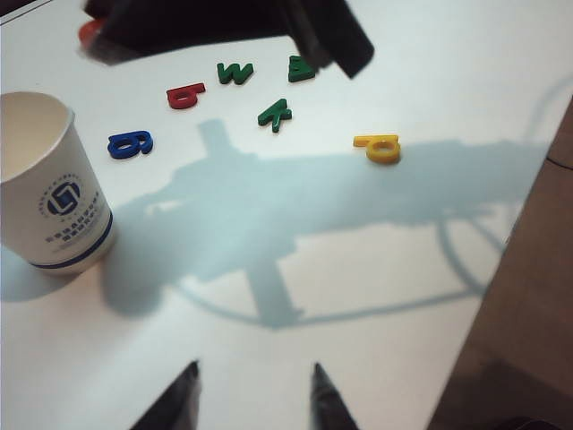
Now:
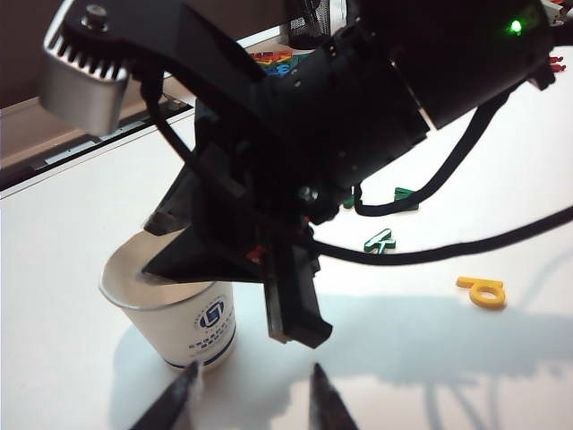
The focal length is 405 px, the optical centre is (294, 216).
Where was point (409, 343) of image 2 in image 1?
[307, 207]
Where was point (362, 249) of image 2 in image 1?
[255, 124]
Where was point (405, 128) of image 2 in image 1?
moved
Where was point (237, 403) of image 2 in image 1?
[123, 294]
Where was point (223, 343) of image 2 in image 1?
[95, 234]
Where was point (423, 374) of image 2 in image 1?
[320, 233]
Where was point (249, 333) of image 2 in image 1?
[133, 224]
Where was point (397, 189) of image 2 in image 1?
[291, 58]
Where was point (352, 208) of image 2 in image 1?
[244, 83]
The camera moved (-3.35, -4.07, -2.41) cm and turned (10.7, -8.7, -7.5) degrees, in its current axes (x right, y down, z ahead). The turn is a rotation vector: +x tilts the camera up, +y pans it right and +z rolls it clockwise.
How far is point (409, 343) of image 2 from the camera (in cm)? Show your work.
Same point in image 1: (307, 207)
Lens distortion: small
With the camera's turn undone = (307, 207) rotated by (-10.7, 8.7, 7.5) degrees = (366, 290)
Parallax in y = 290 - 343 = -53 px
Pixels from centre = 290 - 216 = 74 px
Depth = (focal length * move down - pixels from centre * move ahead) / parallax = (405 * (-4.07) - 74 * (-2.41)) / (-53) = (-1648.35 - (-178.34)) / (-53) = -1470.01 / (-53) = 27.7 cm
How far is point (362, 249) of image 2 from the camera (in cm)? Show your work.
Same point in image 1: (255, 124)
Lens distortion: small
With the camera's turn undone = (255, 124) rotated by (-10.7, 8.7, 7.5) degrees = (324, 201)
Parallax in y = 201 - 249 = -48 px
Pixels from centre = 201 - 216 = -15 px
Depth = (focal length * move down - pixels from centre * move ahead) / parallax = (405 * (-4.07) - (-15) * (-2.41)) / (-48) = (-1648.35 - 36.15) / (-48) = -1684.5 / (-48) = 35.1 cm
